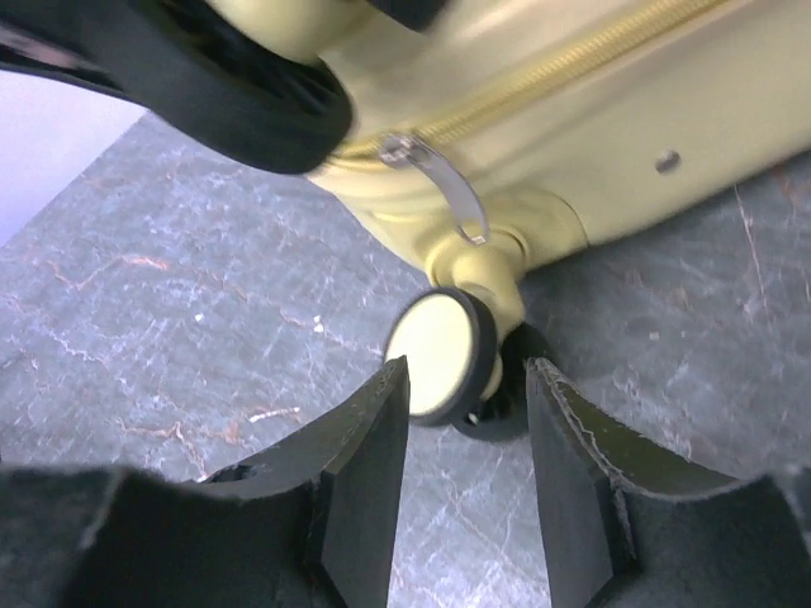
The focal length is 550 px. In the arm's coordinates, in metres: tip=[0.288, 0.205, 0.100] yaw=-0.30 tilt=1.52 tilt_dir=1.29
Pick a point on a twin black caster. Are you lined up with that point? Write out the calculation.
Twin black caster: pixel (469, 389)
Going straight down, the gripper lands at: (552, 473)
Error right in the picture ~ -0.015 m
Error up in the picture ~ 0.014 m
Picture right, in the arm's axes = (cos(yaw), sin(yaw)) = (cos(-0.30), sin(-0.30)) = (0.955, -0.296)
Picture up, in the arm's axes = (-sin(yaw), cos(yaw)) = (0.296, 0.955)
Move = error right * picture right + error up * picture up = -0.015 * (0.955, -0.296) + 0.014 * (0.296, 0.955) = (-0.010, 0.018) m
New position = tip + move = (0.288, 0.205) + (-0.010, 0.018) = (0.278, 0.223) m
Distance to move = sqrt((-0.010)**2 + 0.018**2) = 0.021 m
Lined up (within 0.02 m)? 0.021 >= 0.02, so no
